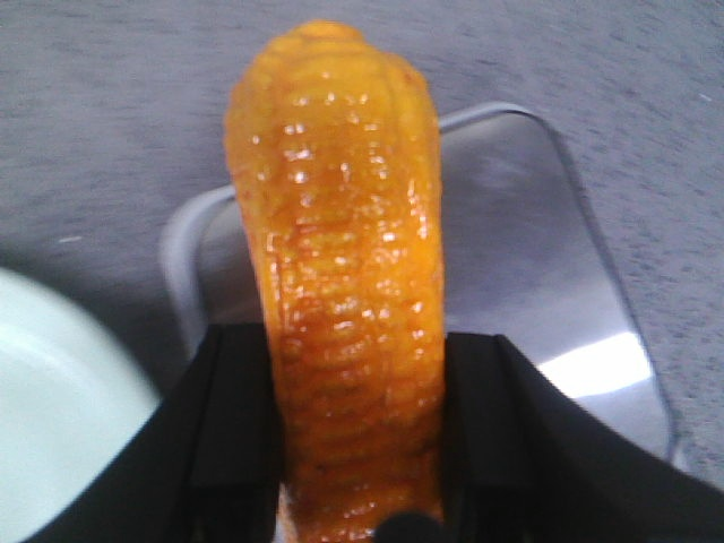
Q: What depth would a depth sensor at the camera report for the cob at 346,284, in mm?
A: I'd say 96 mm.
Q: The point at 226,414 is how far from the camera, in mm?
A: 88 mm, roughly.
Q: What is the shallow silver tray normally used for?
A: It is normally used for holding or carrying items.
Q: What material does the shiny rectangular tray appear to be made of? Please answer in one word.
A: Metal
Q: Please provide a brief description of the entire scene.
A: A glossy orange object resembling an ear of corn is positioned upright in the view between dark gripper fingers. Behind it, a shiny silver tray with rounded corners rests on a speckled grey surface. Part of a pale, rounded item is visible at the lower left.
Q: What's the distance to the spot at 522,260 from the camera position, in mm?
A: 191 mm.
